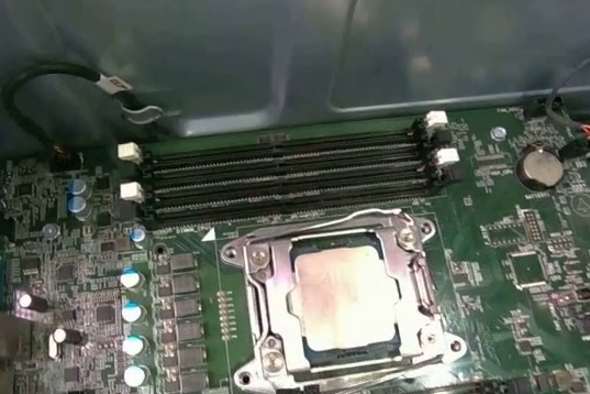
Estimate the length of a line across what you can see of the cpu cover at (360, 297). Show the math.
Actual span ≈ 8.4 cm
Opposite edges: (249, 318), (433, 285)
Span in the image = sqrt((433 - 249)^2 + (318 - 285)^2) = 187 px
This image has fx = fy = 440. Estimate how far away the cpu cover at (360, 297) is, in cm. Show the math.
Distance = focal length * actual span / span in the image = 440 * 8.4 / 187 = 19.8 cm
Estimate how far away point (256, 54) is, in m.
0.18
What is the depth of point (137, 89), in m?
0.19
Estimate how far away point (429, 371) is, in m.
0.19
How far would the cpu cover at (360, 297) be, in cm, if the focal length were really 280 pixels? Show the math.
Distance = focal length * actual span / span in the image = 280 * 8.4 / 187 = 12.6 cm
